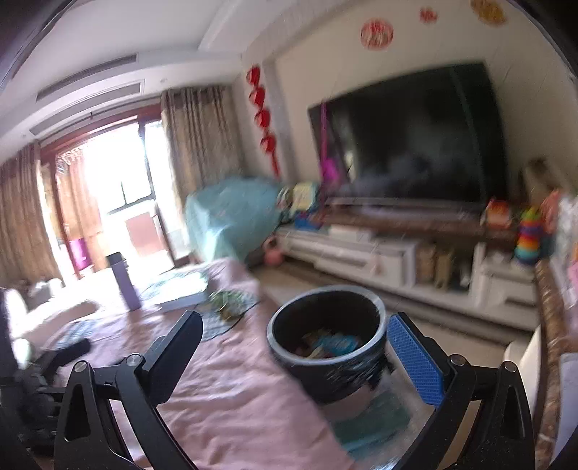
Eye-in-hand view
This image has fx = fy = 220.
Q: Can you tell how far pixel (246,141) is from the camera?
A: 2.539 m
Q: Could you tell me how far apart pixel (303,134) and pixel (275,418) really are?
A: 1.945 m
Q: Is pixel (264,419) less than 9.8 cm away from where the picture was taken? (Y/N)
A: N
